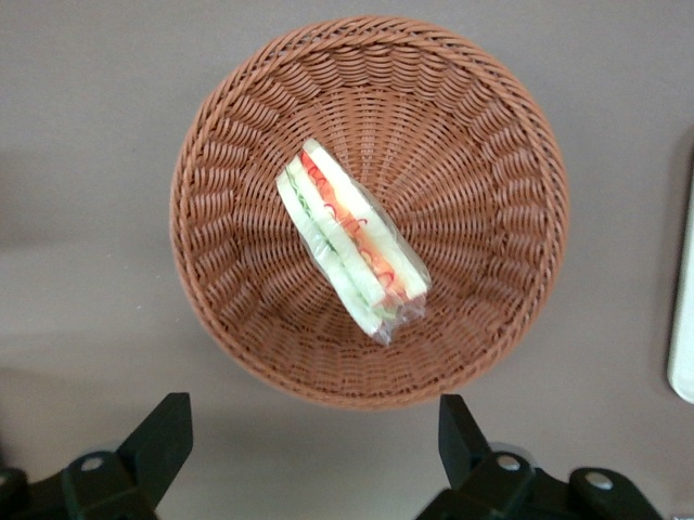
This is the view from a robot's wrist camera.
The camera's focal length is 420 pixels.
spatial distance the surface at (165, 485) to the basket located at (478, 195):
29 cm
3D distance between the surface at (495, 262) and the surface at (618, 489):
27 cm
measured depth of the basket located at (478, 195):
34 cm
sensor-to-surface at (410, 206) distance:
34 cm
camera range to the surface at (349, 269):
26 cm
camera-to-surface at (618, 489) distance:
9 cm
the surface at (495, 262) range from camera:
35 cm
